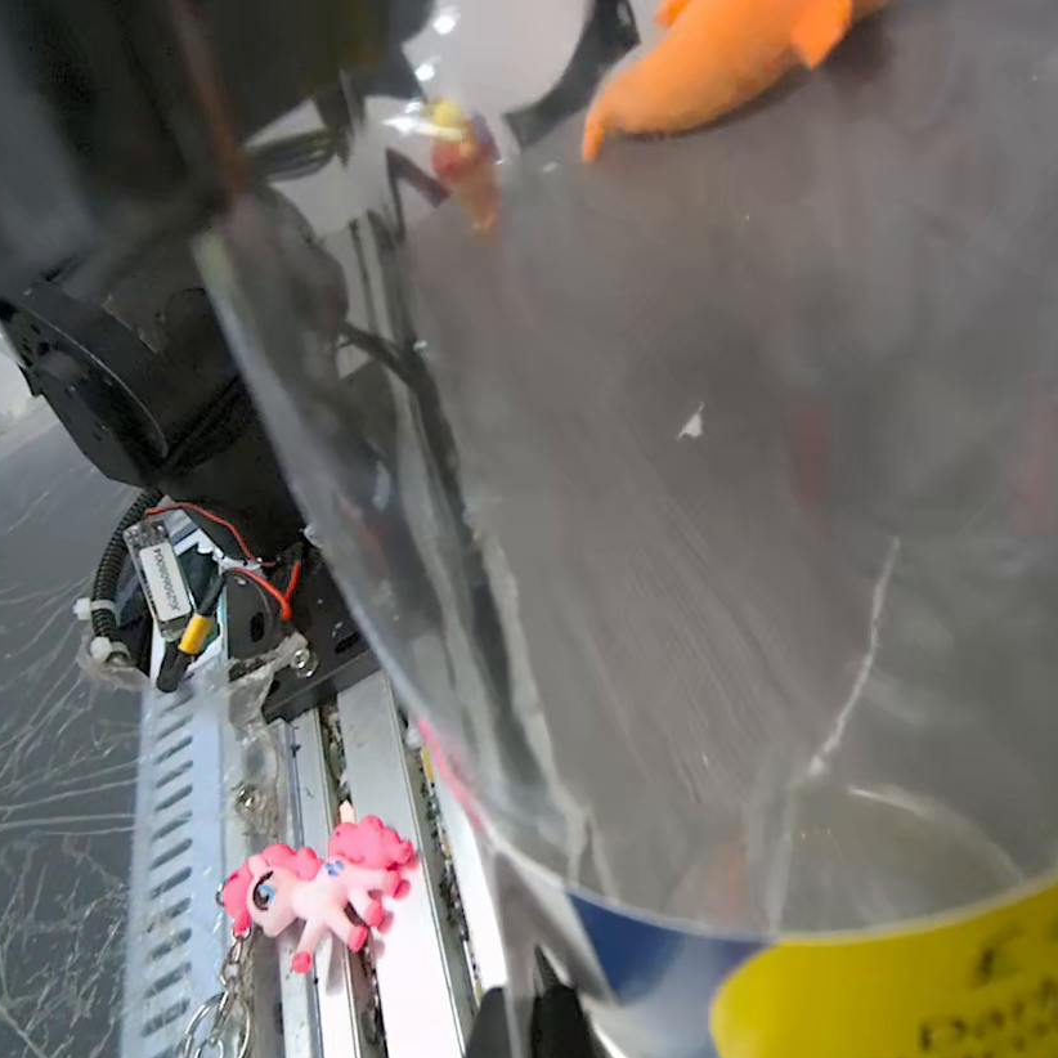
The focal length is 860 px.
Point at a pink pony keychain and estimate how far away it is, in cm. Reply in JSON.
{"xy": [331, 892], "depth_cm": 25.7}
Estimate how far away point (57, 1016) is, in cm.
28.4
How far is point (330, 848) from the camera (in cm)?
26.7
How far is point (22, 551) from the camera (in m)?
0.51
